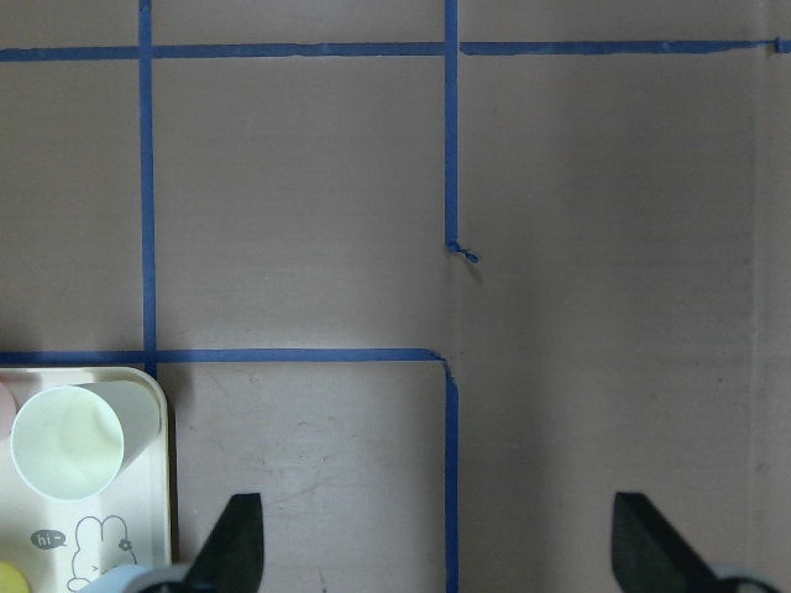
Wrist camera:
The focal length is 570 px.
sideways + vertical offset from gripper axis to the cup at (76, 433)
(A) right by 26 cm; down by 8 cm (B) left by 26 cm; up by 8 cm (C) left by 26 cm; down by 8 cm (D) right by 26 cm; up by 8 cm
C
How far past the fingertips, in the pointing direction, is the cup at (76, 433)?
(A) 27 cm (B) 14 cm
A
